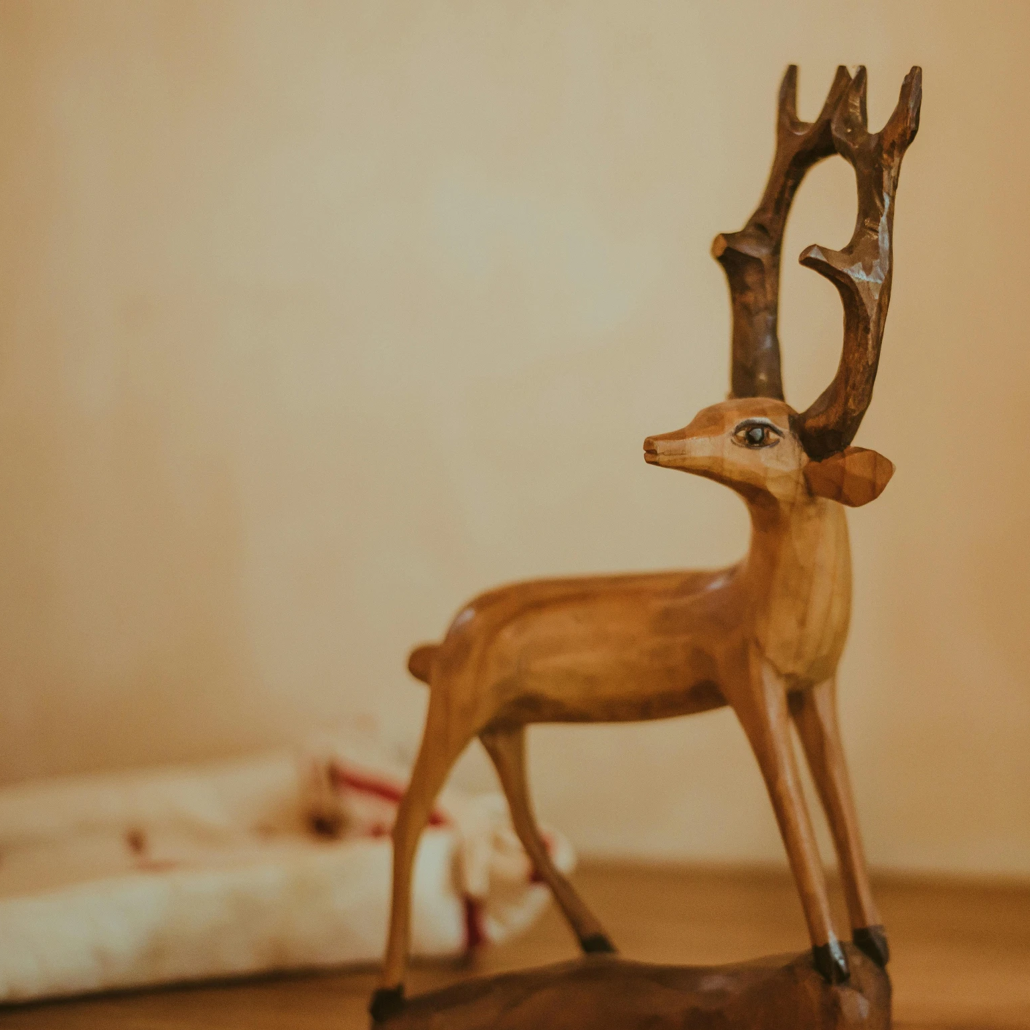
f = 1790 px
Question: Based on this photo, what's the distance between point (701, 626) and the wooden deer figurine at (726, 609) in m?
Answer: Roughly 0.009m.

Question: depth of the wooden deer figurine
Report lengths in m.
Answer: Roughly 0.462m.

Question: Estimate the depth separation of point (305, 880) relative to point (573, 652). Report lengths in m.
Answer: Roughly 0.099m.

